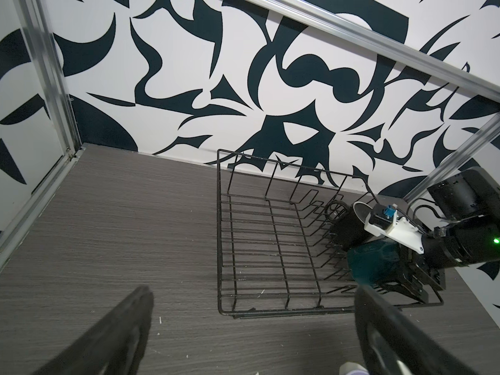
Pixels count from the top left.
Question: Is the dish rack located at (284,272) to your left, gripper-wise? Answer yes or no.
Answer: No.

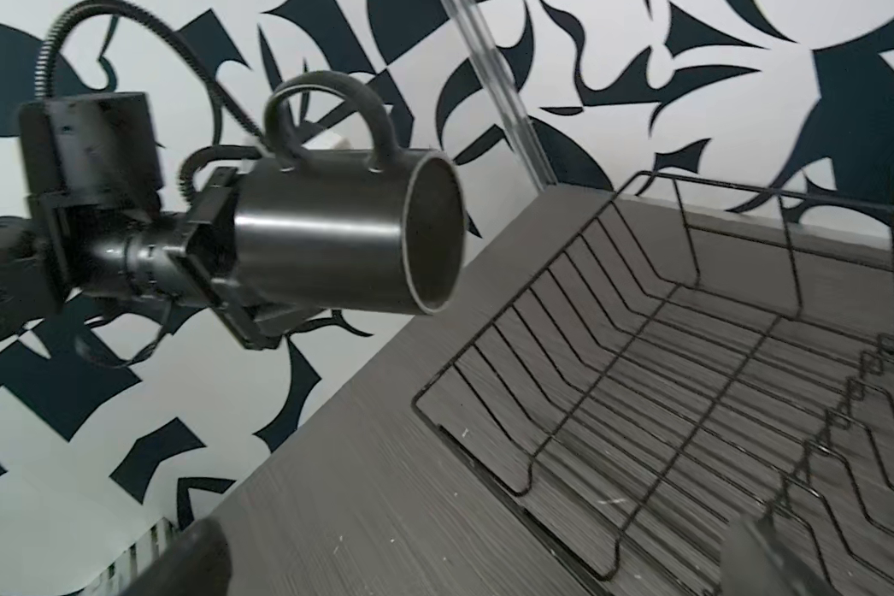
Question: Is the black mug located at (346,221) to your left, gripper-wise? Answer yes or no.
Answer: Yes.

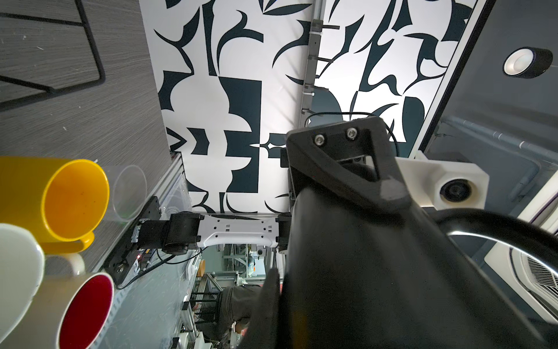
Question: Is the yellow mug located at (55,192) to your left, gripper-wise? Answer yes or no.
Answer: Yes.

